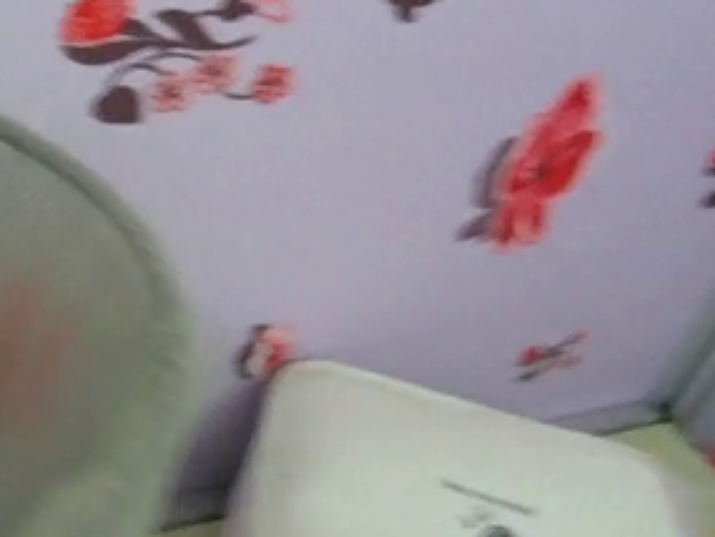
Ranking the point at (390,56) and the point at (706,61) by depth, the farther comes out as the point at (706,61).
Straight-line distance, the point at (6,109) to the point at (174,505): 286 mm.
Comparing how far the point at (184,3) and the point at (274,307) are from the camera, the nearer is the point at (184,3).
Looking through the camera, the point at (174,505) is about 593 mm away.
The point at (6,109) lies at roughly 408 mm from the camera.
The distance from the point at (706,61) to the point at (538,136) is 127 mm.
